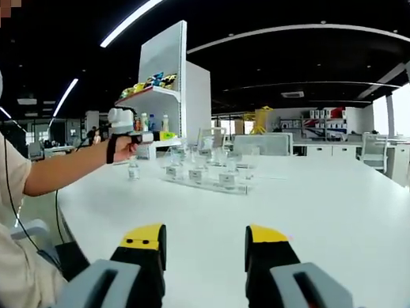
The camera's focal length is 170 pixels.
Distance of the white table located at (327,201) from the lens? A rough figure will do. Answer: 0.32 m
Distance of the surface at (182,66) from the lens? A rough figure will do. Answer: 1.33 m
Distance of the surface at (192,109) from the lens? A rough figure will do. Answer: 3.41 m
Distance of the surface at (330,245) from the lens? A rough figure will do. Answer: 0.17 m
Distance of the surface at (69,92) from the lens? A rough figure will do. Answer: 3.84 m
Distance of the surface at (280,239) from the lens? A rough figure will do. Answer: 0.08 m
